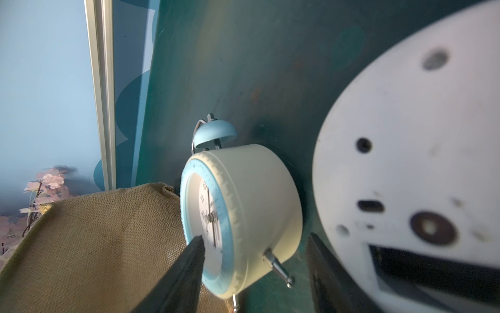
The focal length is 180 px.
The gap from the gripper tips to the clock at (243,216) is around 0.020 metres.
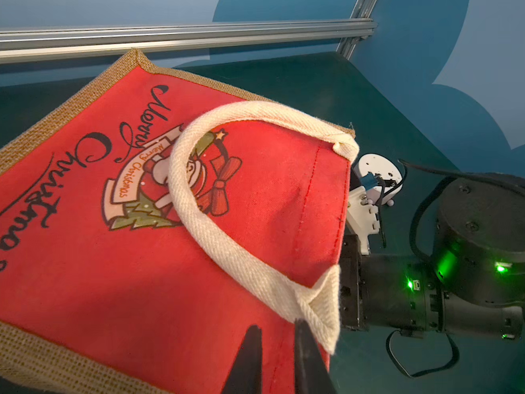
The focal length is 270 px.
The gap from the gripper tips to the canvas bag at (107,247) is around 0.135 metres.
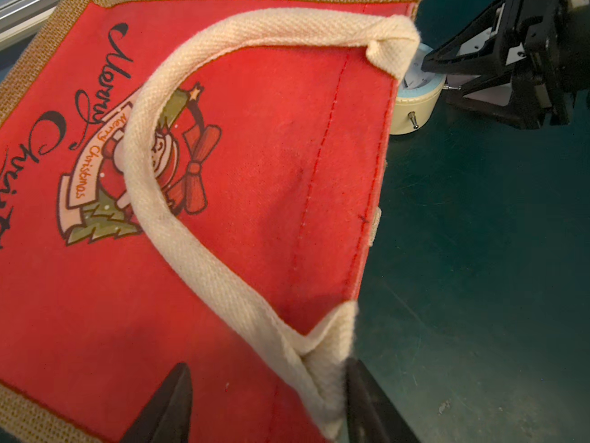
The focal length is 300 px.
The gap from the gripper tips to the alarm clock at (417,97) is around 0.277 metres.
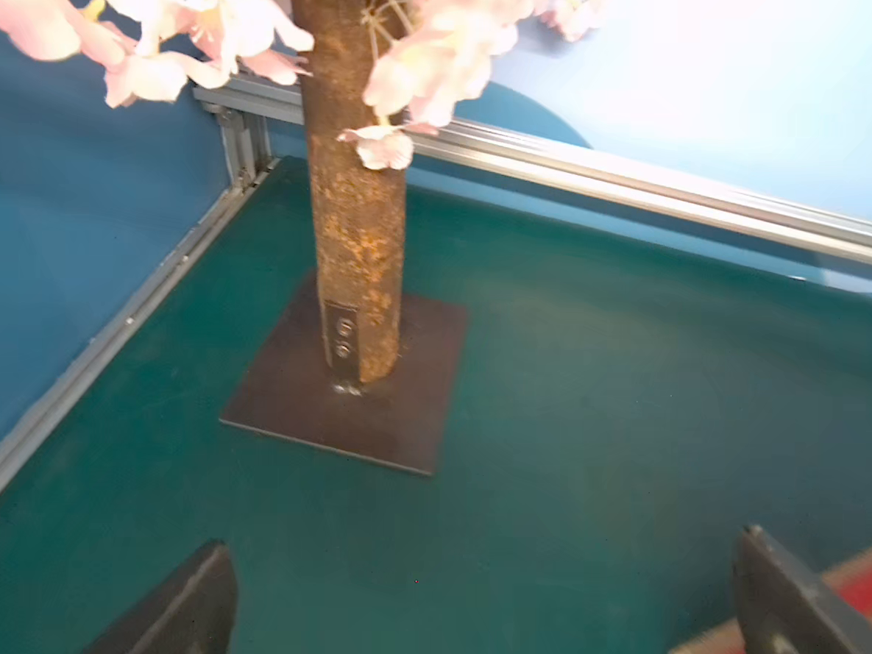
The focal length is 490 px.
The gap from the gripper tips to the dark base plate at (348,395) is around 0.265 metres.
